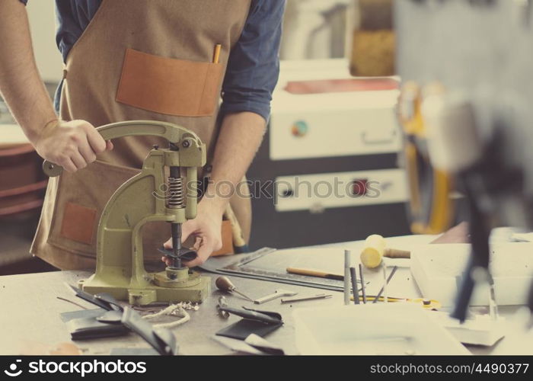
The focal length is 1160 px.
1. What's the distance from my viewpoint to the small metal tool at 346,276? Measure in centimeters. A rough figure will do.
About 187 centimeters
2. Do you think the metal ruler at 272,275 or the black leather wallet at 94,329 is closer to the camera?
The black leather wallet
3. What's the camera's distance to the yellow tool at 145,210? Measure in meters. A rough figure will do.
About 1.93 meters
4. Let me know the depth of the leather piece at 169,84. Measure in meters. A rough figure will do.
About 2.13 meters
